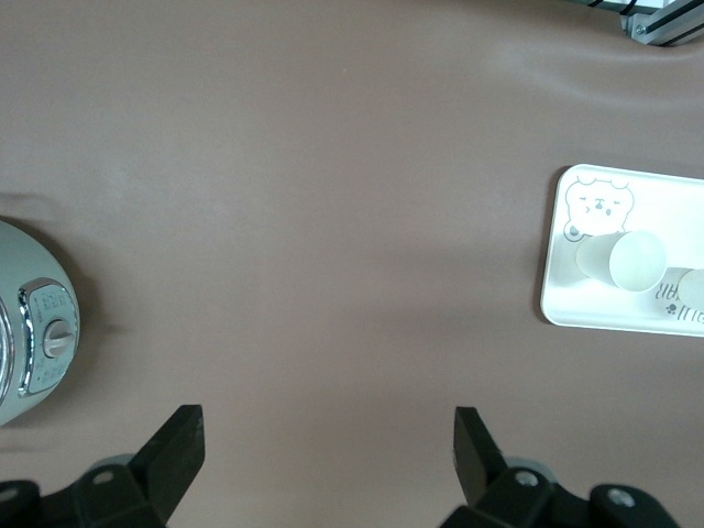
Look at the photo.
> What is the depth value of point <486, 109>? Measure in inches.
22 inches
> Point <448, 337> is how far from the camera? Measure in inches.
23 inches
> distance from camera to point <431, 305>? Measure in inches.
23 inches
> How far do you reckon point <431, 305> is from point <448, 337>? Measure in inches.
2 inches
